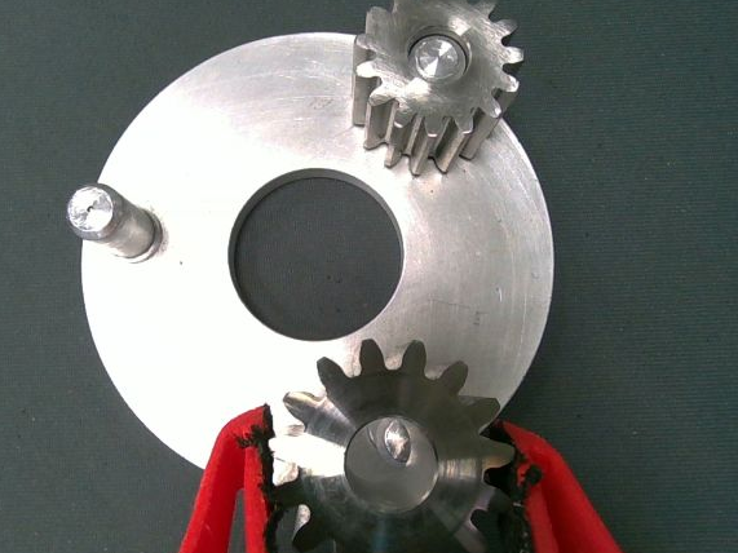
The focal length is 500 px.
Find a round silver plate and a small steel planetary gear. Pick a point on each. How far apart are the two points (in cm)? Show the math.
Round silver plate: at (256, 119), depth ≈ 14.1 cm
Small steel planetary gear: at (434, 84), depth ≈ 11.5 cm
Gap across the image ≈ 4.5 cm
Depth gap = 14.1 − 11.5 = 2.6 cm
Straight-line distance = √(gap across the image² + depth gap²) = √(4.5² + 2.6²) = 5.2 cm
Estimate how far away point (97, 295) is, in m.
0.137
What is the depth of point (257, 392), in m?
0.136
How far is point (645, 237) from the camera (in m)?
0.145
